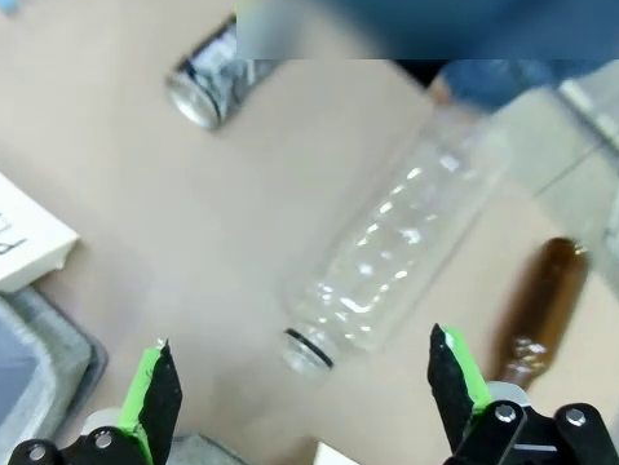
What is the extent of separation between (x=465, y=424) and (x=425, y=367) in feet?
0.887

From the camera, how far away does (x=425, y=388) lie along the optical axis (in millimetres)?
359

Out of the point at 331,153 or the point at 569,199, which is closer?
the point at 331,153

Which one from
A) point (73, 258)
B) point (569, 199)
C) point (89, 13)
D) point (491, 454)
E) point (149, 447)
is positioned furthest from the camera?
point (569, 199)

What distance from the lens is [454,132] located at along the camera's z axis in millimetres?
414

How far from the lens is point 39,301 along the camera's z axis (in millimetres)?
271

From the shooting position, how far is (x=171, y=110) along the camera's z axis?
353 millimetres

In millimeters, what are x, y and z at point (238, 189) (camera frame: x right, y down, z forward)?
(-54, -33, 354)

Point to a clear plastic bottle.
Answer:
(401, 255)

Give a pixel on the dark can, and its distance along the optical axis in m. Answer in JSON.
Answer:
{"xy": [211, 78], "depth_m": 0.318}

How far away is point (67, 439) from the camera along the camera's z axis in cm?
28.4

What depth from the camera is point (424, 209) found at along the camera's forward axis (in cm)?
38.9

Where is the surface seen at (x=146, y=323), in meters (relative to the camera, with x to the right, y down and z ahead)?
(-0.116, 0.065, 0.319)

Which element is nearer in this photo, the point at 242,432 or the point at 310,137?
the point at 242,432

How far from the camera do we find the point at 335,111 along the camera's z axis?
387 mm

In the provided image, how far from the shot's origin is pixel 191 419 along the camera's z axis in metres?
0.314

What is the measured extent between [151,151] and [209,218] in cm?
7.0

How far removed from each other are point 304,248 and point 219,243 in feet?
0.211

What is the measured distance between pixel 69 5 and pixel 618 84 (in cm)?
195.0
